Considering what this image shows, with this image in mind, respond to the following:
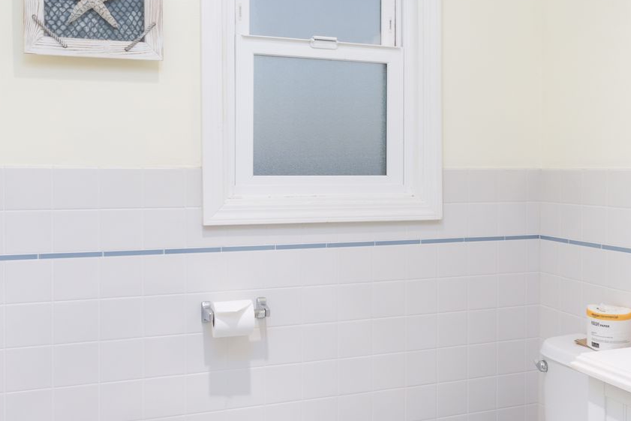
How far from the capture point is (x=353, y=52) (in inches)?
86.3

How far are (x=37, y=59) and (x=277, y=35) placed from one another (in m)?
0.68

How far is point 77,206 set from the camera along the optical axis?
191 cm

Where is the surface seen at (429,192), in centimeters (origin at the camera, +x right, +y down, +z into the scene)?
(37, -6, 221)

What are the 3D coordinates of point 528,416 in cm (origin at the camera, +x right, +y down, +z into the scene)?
(73, 70, 236)

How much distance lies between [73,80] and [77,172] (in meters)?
0.25

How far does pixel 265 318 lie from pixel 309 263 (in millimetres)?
207

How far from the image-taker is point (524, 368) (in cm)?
235

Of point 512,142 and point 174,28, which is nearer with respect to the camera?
point 174,28

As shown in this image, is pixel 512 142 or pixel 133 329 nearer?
pixel 133 329

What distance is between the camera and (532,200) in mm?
2345

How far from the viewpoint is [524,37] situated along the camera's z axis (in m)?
2.32

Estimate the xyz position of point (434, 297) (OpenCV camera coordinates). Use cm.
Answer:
(39, 28, 224)

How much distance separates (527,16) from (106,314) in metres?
1.64

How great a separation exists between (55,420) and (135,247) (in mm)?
498

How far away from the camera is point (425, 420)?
2245 millimetres

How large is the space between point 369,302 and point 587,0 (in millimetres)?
1173

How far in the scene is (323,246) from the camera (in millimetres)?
2123

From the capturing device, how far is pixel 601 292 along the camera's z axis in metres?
2.07

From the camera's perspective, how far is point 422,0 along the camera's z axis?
2177mm
